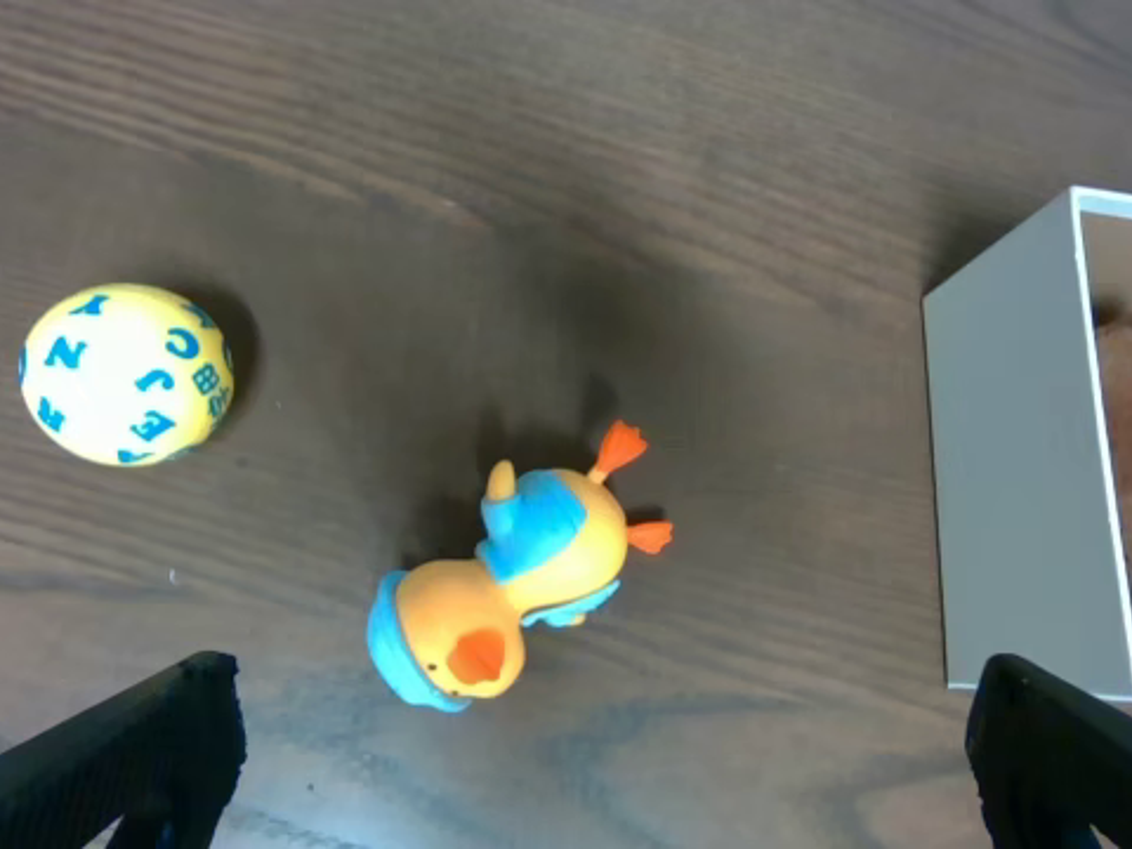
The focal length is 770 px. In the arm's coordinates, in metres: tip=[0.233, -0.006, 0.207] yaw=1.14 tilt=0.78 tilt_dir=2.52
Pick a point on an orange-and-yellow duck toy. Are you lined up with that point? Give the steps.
Orange-and-yellow duck toy: at (456, 609)
Spot straight below the gripper: (500, 677)
Error right in the picture ≈ -0.017 m
Error up in the picture ≈ 0.022 m
Picture right, in the arm's axes = (cos(yaw), sin(yaw)) = (cos(1.14), sin(1.14)) = (0.418, 0.909)
Picture up, in the arm's axes = (-sin(yaw), cos(yaw)) = (-0.909, 0.418)
Move = error right × picture right + error up × picture up = -0.017 × (0.418, 0.909) + 0.022 × (-0.909, 0.418) = (-0.027, -0.006) m
New position = tip + move = (0.233, -0.006) + (-0.027, -0.006) = (0.206, -0.012) m
Length of the move = √((-0.027)² + (-0.006)²) = 0.028 m
Lined up (within 0.02 m)? 0.028 ≥ 0.02, so no
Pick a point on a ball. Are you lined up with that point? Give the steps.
Ball: at (126, 362)
Spot straight below the gripper: (500, 677)
Error right in the picture ≈ -0.127 m
Error up in the picture ≈ 0.098 m
Picture right, in the arm's axes = (cos(yaw), sin(yaw)) = (cos(1.14), sin(1.14)) = (0.418, 0.909)
Picture up, in the arm's axes = (-sin(yaw), cos(yaw)) = (-0.909, 0.418)
Move = error right × picture right + error up × picture up = -0.127 × (0.418, 0.909) + 0.098 × (-0.909, 0.418) = (-0.142, -0.074) m
New position = tip + move = (0.233, -0.006) + (-0.142, -0.074) = (0.091, -0.080) m
Length of the move = √((-0.142)² + (-0.074)²) = 0.160 m
Lined up (within 0.02 m)? 0.160 ≥ 0.02, so no
